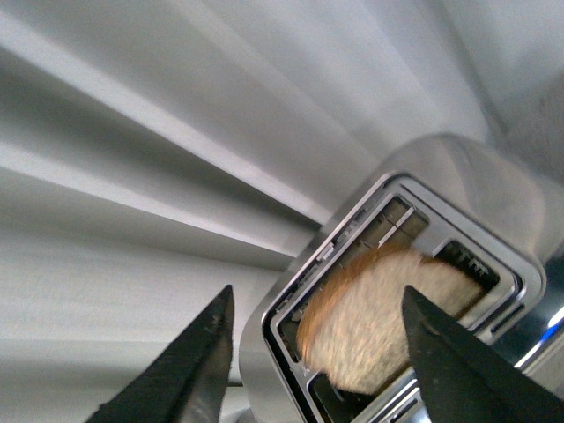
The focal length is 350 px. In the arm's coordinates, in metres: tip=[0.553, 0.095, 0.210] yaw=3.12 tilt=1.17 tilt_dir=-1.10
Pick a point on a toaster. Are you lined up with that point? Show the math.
Toaster: at (447, 197)
Going straight down, the gripper lands at: (479, 331)
Offset right in the image: about -0.004 m
Offset up in the image: about 0.080 m
Image right, in the arm's axes = (cos(yaw), sin(yaw)) = (cos(3.12), sin(3.12)) = (-1.000, 0.022)
Image up, in the arm's axes = (-sin(yaw), cos(yaw)) = (-0.022, -1.000)
Move = offset right * image right + offset up * image up = -0.004 * (-1.000, 0.022) + 0.080 * (-0.022, -1.000) = (0.002, -0.080) m
Target = tip + move = (0.553, 0.095) + (0.002, -0.080) = (0.555, 0.015) m
Length of the move = sqrt(0.002^2 + (-0.080)^2) = 0.080 m
Lined up (within 0.02 m)? 0.080 >= 0.02, so no
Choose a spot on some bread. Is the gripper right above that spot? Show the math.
Bread: at (351, 339)
Going straight down, the gripper lands at: (479, 331)
Offset right in the image: about -0.065 m
Offset up in the image: about -0.002 m
Image right, in the arm's axes = (cos(yaw), sin(yaw)) = (cos(3.12), sin(3.12)) = (-1.000, 0.022)
Image up, in the arm's axes = (-sin(yaw), cos(yaw)) = (-0.022, -1.000)
Move = offset right * image right + offset up * image up = -0.065 * (-1.000, 0.022) + (-0.002) * (-0.022, -1.000) = (0.065, 0.001) m
Target = tip + move = (0.553, 0.095) + (0.065, 0.001) = (0.618, 0.096) m
Length of the move = sqrt(0.065^2 + 0.001^2) = 0.065 m
Lined up (within 0.02 m)? 0.065 >= 0.02, so no
